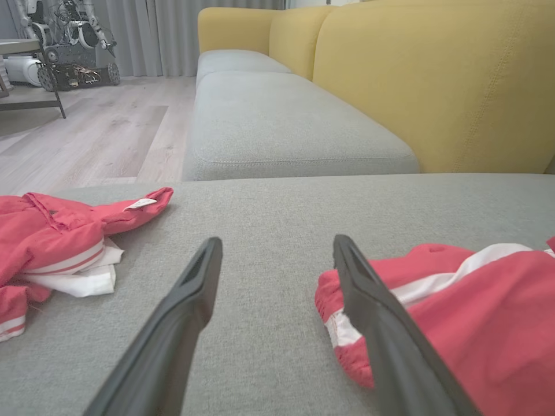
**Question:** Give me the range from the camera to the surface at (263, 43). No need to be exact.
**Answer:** 257 centimetres

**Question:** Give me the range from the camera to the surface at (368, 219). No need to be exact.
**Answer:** 34 centimetres

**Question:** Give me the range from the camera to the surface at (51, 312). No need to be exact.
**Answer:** 22 centimetres

